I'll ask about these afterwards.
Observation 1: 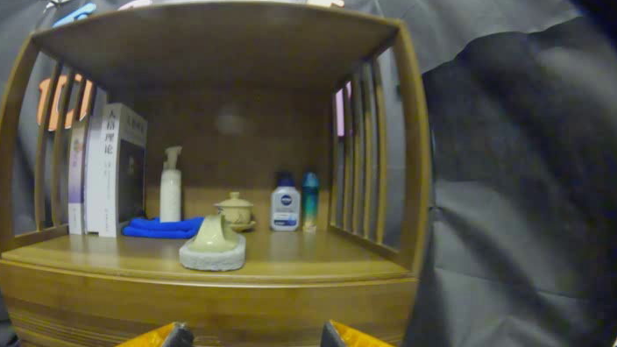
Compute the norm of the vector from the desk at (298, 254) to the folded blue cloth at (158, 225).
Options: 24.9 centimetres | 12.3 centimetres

24.9 centimetres

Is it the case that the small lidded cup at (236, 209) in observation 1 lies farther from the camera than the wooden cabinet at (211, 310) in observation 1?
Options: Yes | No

Yes

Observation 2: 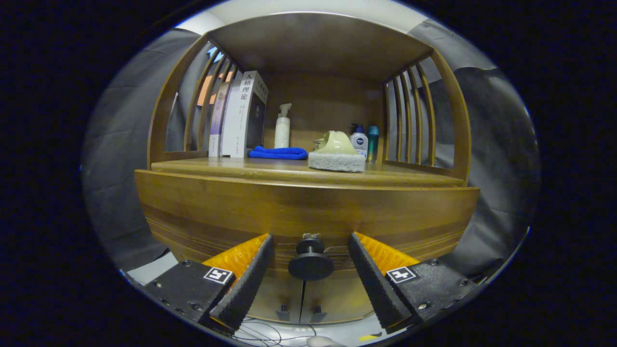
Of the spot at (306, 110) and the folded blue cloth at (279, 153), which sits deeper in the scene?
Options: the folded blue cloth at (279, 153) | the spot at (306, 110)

the spot at (306, 110)

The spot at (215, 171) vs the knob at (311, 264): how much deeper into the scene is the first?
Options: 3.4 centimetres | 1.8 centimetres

3.4 centimetres

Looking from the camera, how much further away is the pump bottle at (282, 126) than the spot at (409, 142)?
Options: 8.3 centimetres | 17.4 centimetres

8.3 centimetres

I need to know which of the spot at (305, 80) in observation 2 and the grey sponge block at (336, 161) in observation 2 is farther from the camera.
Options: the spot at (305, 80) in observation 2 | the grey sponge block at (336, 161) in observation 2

the spot at (305, 80) in observation 2

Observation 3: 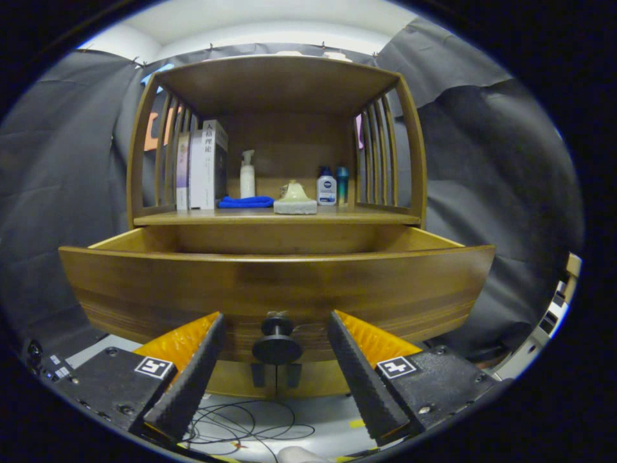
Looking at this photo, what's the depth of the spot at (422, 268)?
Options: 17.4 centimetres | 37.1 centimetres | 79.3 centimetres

17.4 centimetres

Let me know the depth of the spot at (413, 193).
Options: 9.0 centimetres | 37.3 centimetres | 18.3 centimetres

37.3 centimetres

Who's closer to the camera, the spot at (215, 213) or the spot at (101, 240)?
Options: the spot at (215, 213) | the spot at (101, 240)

the spot at (215, 213)

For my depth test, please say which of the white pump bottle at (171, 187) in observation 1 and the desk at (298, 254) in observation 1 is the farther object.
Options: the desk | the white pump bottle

the white pump bottle

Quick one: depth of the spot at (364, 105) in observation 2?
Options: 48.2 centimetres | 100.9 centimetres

48.2 centimetres

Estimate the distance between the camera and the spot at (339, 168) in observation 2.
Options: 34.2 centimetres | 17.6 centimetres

17.6 centimetres

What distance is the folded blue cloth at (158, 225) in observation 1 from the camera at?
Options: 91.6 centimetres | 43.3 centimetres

43.3 centimetres

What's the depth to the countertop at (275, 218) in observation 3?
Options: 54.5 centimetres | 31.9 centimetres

31.9 centimetres

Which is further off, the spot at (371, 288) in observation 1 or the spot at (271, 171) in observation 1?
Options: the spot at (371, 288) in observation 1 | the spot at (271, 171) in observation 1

the spot at (271, 171) in observation 1

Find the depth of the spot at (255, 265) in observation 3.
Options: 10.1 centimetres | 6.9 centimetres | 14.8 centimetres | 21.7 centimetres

14.8 centimetres

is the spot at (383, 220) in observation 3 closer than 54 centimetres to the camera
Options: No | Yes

Yes

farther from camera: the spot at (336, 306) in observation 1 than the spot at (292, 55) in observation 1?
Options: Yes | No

No

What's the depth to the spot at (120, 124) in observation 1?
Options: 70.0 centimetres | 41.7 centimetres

41.7 centimetres

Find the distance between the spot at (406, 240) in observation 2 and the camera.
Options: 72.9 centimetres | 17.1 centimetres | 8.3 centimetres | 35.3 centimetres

17.1 centimetres

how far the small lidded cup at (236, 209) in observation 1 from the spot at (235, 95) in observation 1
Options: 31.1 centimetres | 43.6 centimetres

31.1 centimetres

